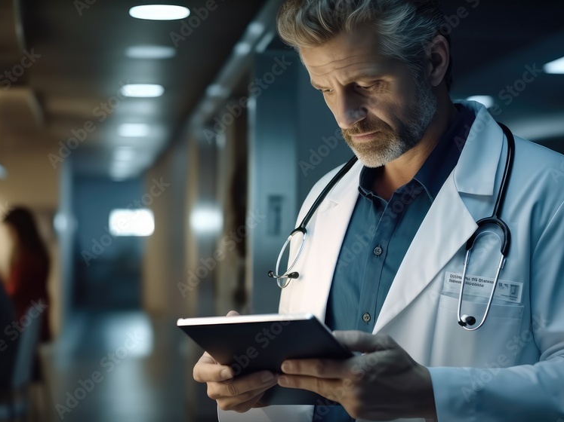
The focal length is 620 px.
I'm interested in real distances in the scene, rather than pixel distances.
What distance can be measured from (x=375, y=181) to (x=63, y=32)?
2470 mm

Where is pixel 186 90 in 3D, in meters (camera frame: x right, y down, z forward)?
(-0.65, -0.82, 4.20)

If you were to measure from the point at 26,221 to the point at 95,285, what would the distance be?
2.01ft

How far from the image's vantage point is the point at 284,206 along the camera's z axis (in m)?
2.78

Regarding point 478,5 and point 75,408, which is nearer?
point 478,5

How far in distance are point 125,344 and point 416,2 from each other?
356cm

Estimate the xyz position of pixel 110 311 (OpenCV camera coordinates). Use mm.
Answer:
(-1142, 672, 4138)

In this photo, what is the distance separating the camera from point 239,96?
364 cm

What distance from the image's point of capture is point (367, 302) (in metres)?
1.16

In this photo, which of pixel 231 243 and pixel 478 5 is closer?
pixel 478 5

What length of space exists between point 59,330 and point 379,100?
11.0ft

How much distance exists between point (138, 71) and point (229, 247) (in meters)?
1.24

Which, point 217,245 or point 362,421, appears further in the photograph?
point 217,245

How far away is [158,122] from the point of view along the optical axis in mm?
4544

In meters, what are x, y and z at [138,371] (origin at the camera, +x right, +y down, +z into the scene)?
(-0.98, 1.10, 4.25)

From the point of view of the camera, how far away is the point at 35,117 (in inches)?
154

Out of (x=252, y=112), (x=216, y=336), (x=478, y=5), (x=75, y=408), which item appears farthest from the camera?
(x=75, y=408)

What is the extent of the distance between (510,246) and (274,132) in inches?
76.2

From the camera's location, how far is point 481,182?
3.68 ft

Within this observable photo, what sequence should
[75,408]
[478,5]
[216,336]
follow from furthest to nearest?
1. [75,408]
2. [478,5]
3. [216,336]

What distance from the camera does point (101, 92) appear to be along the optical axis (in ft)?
12.9

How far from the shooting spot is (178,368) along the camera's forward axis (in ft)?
14.6

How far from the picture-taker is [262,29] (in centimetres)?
299
